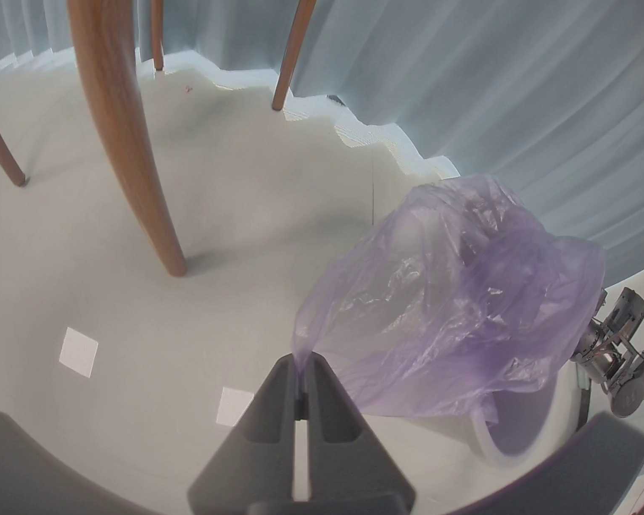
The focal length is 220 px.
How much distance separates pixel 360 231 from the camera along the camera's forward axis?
0.411 metres

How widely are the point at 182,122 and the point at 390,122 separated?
510 millimetres

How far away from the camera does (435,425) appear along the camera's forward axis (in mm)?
342

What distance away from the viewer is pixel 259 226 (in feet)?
1.079

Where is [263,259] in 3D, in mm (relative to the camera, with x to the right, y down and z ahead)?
(-87, 4, 315)

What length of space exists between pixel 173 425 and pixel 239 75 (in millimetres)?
748

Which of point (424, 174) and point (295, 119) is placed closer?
point (295, 119)

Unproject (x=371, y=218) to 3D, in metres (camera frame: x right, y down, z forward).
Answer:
(0.102, -0.078, 0.438)

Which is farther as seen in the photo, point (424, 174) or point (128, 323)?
point (424, 174)

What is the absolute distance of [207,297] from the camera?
26.5 cm

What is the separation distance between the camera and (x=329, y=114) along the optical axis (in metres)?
0.514

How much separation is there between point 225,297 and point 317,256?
0.156 m

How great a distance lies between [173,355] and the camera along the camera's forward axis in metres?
0.225

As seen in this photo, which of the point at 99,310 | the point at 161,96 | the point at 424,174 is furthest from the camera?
the point at 424,174

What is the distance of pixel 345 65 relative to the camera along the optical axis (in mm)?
393

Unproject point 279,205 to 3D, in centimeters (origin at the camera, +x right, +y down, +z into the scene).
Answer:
(-7.1, -8.8, 35.7)

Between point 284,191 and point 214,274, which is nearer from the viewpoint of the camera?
point 214,274

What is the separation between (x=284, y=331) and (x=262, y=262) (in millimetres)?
105

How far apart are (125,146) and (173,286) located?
8.55 inches

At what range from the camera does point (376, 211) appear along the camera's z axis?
1.476ft

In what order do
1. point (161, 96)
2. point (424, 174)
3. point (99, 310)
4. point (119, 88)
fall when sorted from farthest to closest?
1. point (424, 174)
2. point (161, 96)
3. point (99, 310)
4. point (119, 88)

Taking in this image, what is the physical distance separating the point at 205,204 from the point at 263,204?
0.306 ft

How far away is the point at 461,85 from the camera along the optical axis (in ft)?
1.280
